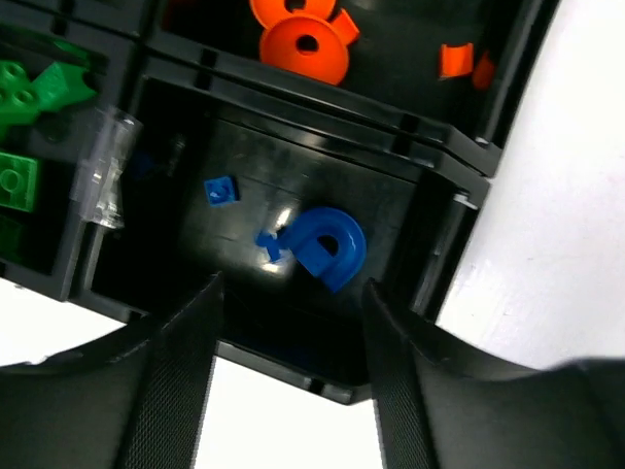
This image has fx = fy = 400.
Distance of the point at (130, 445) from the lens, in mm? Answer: 73
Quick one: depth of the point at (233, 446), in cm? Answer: 27
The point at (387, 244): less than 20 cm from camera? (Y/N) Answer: N
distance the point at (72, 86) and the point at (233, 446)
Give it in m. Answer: 0.25
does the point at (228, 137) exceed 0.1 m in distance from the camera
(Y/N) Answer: Y
